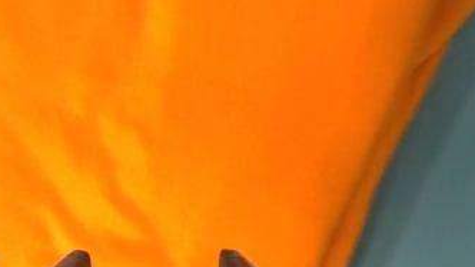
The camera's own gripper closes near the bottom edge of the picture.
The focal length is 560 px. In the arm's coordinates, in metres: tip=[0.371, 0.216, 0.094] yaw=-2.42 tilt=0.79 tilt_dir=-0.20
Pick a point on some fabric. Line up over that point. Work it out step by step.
Fabric: at (185, 37)
Where the gripper would land: (233, 209)
Offset right in the image ≈ -0.021 m
Offset up in the image ≈ 0.057 m
Image right, in the arm's axes = (cos(yaw), sin(yaw)) = (cos(-2.42), sin(-2.42)) = (-0.751, -0.661)
Image up, in the arm's axes = (-sin(yaw), cos(yaw)) = (0.661, -0.751)
Move = offset right × image right + offset up × image up = -0.021 × (-0.751, -0.661) + 0.057 × (0.661, -0.751) = (0.053, -0.029) m
New position = tip + move = (0.371, 0.216) + (0.053, -0.029) = (0.424, 0.187) m
Length of the move = √(0.053² + (-0.029)²) = 0.060 m
Lined up before the move (within 0.02 m)? 0.060 ≥ 0.02, so no
